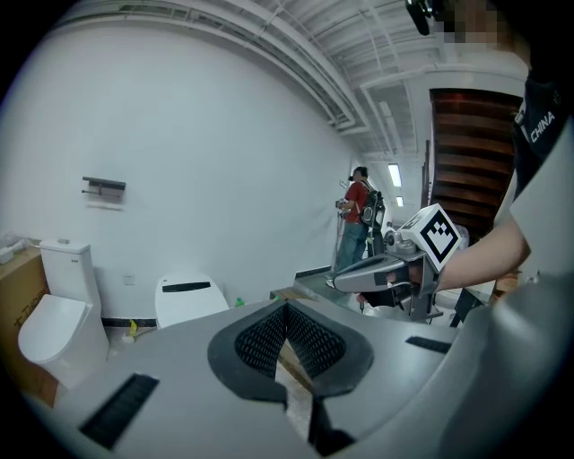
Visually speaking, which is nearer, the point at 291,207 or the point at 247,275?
the point at 247,275

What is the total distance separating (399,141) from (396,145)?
5.82 inches

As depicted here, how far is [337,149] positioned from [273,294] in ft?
7.50

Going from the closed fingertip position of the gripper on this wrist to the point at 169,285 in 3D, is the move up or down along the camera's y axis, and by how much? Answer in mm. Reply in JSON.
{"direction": "down", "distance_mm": 290}

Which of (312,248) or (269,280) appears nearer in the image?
(269,280)

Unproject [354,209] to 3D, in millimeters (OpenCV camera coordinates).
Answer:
(798, -264, 1501)

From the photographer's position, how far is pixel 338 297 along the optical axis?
1.51m

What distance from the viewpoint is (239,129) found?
3.127ft

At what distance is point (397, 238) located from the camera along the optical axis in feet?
0.59

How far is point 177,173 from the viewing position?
75.4 centimetres

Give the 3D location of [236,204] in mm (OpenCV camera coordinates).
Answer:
(-433, -226, 1094)

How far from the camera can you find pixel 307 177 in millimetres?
1559

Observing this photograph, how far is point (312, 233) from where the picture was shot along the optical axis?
1.83m

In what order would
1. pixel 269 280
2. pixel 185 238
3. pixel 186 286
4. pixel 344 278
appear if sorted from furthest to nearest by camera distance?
pixel 269 280, pixel 185 238, pixel 186 286, pixel 344 278

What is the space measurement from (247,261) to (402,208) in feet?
16.95

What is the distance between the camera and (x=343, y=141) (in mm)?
1937

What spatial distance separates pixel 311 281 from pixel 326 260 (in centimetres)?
53.7

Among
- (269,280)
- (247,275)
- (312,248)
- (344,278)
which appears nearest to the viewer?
(344,278)

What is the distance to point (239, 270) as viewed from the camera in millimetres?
1233

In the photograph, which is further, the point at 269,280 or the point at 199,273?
the point at 269,280

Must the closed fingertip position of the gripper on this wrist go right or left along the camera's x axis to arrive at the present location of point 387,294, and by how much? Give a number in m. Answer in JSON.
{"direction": "right", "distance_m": 0.171}

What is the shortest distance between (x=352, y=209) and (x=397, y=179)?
98.33 inches

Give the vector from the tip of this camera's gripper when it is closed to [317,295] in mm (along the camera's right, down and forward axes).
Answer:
(354, 708, 1391)

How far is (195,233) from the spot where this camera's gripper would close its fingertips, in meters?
1.08

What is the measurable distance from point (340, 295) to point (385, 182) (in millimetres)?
3630

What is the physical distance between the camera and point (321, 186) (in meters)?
1.76

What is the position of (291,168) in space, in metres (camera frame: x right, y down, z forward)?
(0.048, -0.692, 1.392)
